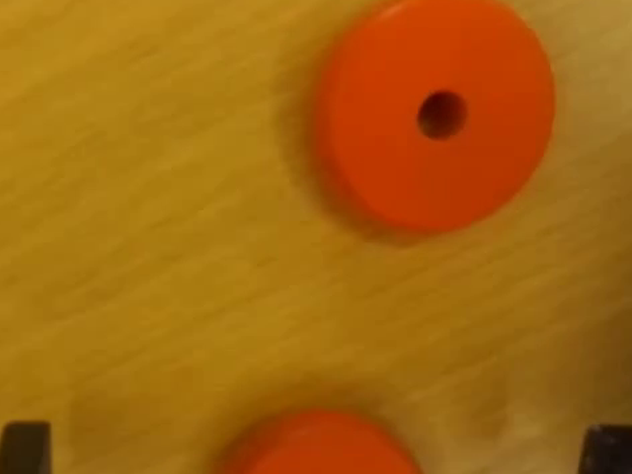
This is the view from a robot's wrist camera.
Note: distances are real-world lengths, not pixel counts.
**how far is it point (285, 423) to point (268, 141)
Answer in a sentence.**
The segment joining point (285, 423) and point (268, 141) has a length of 0.048 m.

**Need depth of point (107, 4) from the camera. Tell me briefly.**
The distance between the lens and point (107, 4) is 0.153 m.

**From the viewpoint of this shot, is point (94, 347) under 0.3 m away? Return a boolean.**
true

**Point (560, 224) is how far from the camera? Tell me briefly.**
The z-distance from the camera to point (560, 224) is 0.178 m.

